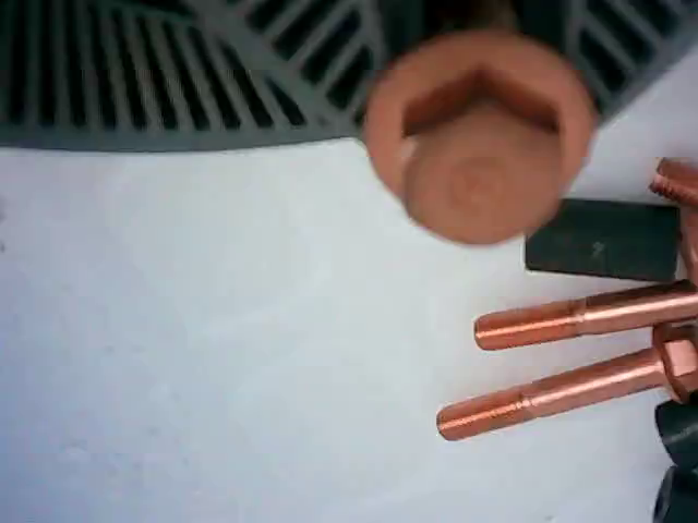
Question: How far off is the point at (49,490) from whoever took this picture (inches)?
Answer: 7.3

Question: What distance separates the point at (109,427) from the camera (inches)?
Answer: 7.8

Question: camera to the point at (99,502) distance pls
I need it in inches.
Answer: 7.4

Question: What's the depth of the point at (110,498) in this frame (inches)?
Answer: 7.5

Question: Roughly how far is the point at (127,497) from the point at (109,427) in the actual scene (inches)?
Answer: 1.1

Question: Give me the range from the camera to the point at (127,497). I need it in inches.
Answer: 7.5

